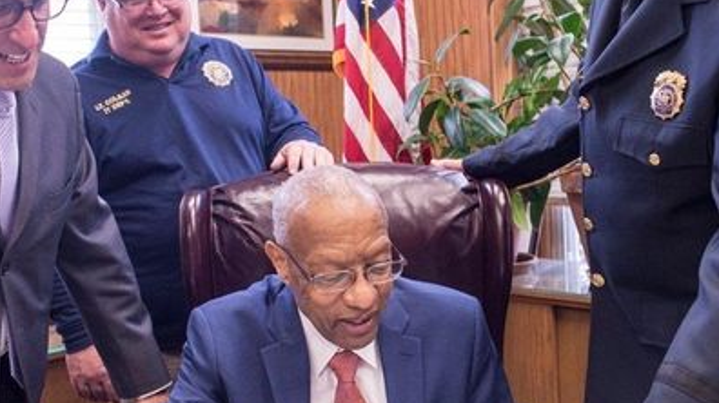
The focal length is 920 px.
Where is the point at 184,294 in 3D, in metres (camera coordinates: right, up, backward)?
(-0.41, -0.22, -2.19)

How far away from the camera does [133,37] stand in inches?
85.1

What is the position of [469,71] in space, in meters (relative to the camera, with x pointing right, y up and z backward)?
(0.43, 0.52, -3.65)

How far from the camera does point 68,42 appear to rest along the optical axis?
9.85ft

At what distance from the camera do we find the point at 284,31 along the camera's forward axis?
11.7 feet

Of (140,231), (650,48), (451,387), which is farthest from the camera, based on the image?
(140,231)

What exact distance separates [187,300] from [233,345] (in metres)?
0.65

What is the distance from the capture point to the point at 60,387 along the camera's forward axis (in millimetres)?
2653

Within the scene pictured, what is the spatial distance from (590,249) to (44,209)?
32.6 inches

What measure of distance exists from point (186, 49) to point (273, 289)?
1.02 meters

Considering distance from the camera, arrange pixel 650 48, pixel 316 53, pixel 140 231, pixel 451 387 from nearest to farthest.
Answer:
pixel 650 48
pixel 451 387
pixel 140 231
pixel 316 53

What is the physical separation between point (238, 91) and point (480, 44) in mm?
1517

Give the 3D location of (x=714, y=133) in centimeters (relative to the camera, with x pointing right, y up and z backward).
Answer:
(42, 8, -110)

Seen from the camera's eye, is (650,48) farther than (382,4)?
No

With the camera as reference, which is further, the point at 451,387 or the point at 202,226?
the point at 202,226

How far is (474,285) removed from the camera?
1879mm

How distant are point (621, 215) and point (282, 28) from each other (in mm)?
2487

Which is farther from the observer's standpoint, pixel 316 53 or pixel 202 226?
pixel 316 53

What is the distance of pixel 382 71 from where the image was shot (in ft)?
10.3

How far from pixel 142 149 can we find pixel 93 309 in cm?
61

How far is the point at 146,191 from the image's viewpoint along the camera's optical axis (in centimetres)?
218

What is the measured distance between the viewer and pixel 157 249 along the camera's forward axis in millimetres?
2188

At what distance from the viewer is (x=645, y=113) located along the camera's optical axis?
119cm
